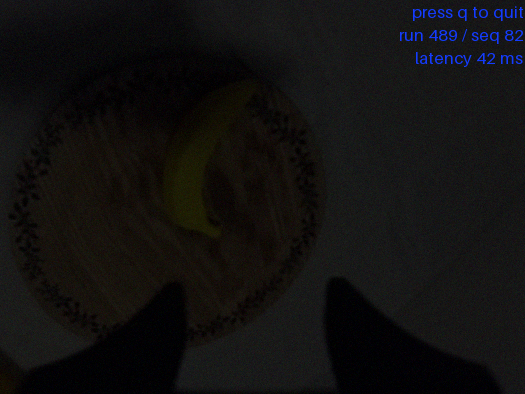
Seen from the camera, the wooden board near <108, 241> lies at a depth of 34 centimetres.
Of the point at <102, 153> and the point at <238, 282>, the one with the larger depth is the point at <238, 282>.
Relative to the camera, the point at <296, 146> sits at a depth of 37 centimetres.
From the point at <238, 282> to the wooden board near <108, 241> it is 14 centimetres.
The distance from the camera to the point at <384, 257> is 50 centimetres.
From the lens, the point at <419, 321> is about 55 centimetres away.
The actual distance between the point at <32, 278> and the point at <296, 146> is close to 27 centimetres.
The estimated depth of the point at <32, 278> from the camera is 31 centimetres.
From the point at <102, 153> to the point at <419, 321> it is 49 centimetres.
